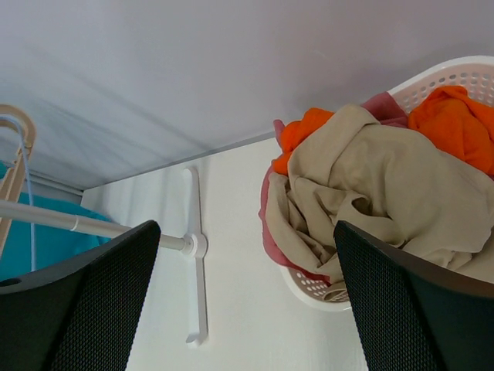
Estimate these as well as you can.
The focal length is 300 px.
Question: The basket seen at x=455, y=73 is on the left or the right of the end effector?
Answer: right

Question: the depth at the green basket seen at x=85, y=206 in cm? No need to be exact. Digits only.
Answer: green basket not visible

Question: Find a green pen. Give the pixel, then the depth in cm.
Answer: not visible

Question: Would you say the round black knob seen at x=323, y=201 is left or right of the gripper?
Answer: not visible

